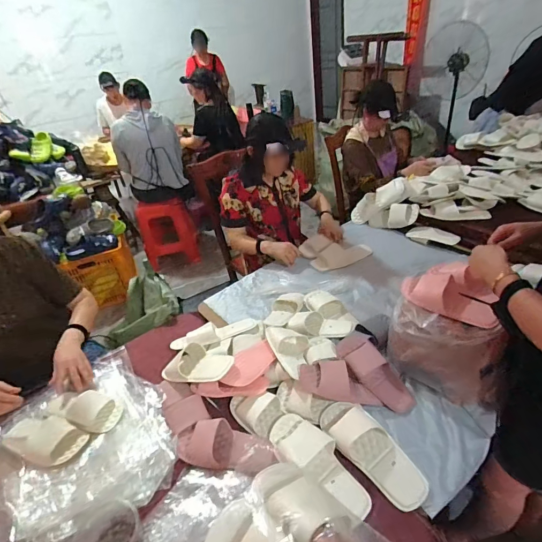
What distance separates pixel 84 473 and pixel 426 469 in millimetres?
737

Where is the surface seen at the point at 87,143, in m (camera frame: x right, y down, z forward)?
(-1.191, -0.832, 2.429)

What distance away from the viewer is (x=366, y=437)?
754 millimetres

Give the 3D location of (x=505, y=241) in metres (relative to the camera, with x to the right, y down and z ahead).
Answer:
(0.544, -0.067, 0.771)

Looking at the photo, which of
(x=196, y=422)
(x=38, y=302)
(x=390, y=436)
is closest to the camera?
(x=390, y=436)

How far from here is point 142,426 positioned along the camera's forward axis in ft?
2.851

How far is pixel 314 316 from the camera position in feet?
3.450

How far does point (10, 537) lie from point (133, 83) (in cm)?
214.6

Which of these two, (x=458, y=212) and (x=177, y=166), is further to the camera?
(x=177, y=166)

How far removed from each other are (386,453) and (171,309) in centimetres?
81.1

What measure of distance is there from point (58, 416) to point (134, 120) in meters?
1.662

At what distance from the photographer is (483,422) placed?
0.751 metres

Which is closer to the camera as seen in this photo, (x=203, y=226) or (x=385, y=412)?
(x=385, y=412)

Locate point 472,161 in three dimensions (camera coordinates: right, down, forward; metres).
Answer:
(0.973, -0.525, 1.631)

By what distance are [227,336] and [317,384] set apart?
0.345m

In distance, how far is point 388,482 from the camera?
0.693 m

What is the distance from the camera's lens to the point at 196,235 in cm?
242.2

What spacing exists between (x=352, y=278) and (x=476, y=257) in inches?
19.68

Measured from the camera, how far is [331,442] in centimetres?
76.3

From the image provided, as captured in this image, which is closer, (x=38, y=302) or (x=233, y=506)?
(x=233, y=506)

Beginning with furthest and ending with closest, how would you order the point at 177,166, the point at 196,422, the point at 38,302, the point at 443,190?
the point at 177,166, the point at 443,190, the point at 38,302, the point at 196,422

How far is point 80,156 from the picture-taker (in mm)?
2465

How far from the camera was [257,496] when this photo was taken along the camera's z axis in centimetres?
51.7
